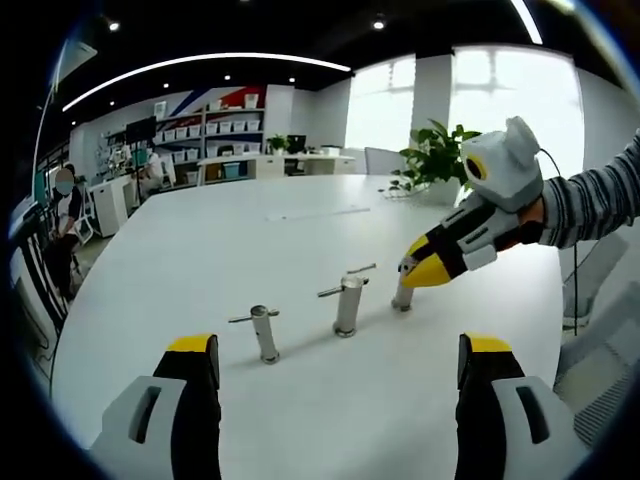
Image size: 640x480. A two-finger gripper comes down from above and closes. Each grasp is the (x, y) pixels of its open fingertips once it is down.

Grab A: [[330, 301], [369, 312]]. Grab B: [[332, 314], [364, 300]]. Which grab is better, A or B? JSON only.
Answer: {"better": "A", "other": "finger_hits_object"}

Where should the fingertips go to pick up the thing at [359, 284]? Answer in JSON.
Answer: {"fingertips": [[331, 300], [361, 317]]}

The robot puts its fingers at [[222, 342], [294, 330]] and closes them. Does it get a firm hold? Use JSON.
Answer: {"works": true}

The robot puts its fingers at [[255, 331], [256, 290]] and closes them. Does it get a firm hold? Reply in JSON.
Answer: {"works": false, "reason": "finger_hits_object"}

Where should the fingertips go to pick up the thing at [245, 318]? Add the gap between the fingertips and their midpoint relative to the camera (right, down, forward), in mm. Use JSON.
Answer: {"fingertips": [[211, 349], [302, 321]], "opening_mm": 84, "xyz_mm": [-61, 75, 155]}

